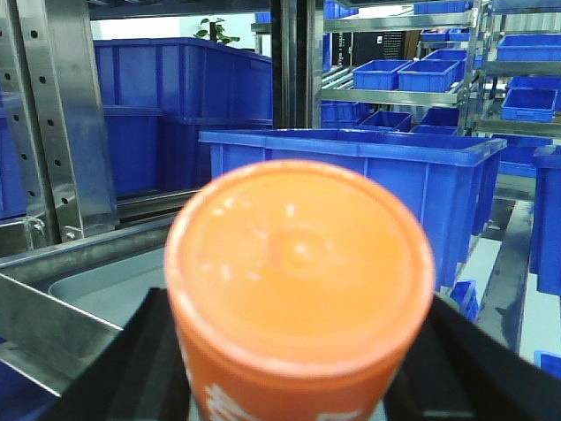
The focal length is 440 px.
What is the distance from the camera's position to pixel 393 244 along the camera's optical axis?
0.283 ft

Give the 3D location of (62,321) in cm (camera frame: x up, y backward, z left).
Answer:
(-9.8, -39.3, 19.4)

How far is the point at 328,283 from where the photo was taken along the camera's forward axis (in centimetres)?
8.1

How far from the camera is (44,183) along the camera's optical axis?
57.5cm

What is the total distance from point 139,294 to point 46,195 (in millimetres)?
210

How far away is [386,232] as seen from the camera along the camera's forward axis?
88mm

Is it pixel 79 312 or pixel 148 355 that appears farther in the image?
pixel 79 312

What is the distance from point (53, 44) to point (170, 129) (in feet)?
1.377

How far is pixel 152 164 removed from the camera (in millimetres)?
940

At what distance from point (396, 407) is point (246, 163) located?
1.658 feet

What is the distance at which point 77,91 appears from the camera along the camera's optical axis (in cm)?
54.3

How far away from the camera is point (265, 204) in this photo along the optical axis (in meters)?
0.090

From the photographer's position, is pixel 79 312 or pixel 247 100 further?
pixel 247 100

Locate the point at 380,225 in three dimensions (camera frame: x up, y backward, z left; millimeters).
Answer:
(-3, -89, -20)

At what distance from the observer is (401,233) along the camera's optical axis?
88 millimetres

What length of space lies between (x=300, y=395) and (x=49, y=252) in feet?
1.716

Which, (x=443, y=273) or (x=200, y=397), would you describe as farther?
(x=443, y=273)

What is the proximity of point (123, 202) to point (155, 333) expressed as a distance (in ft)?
2.521

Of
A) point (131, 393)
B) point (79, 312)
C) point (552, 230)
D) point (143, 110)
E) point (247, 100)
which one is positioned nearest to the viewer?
point (131, 393)

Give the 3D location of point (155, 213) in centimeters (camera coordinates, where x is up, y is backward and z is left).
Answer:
(-0.6, -83.9, 23.9)

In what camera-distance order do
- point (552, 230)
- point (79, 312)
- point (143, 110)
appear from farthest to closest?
point (143, 110)
point (552, 230)
point (79, 312)

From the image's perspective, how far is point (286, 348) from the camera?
0.241 feet
